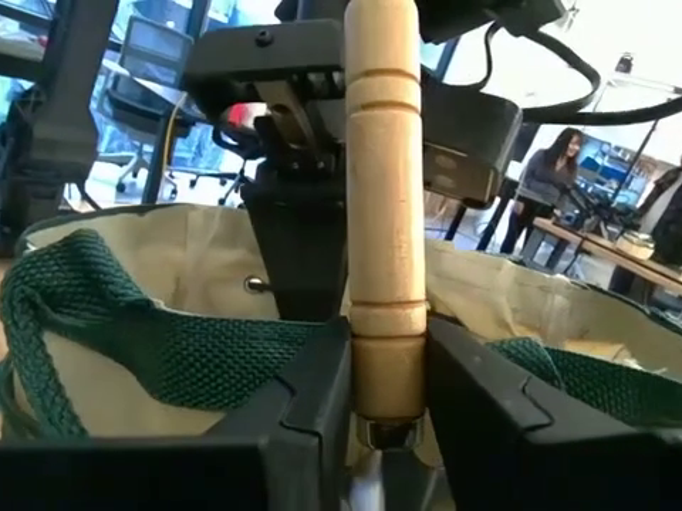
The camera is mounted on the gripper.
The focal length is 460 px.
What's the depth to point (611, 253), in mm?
2748

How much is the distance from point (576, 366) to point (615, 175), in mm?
4010

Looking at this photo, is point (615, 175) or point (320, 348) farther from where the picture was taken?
point (615, 175)

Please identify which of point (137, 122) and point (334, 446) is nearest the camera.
point (334, 446)

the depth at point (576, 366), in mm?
120

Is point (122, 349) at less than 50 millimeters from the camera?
Nope

